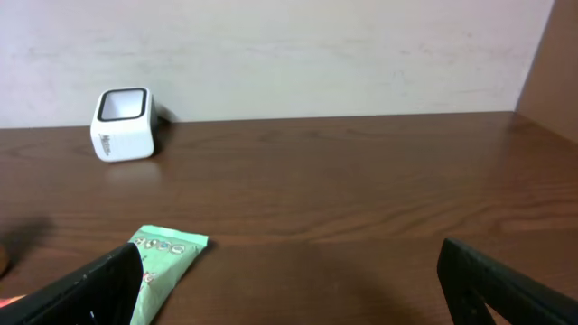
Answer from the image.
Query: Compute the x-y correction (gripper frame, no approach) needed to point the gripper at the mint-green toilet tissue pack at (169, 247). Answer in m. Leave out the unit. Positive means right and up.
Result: [-0.112, -0.118]
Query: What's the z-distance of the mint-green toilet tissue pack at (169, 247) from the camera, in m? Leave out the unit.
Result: 0.276
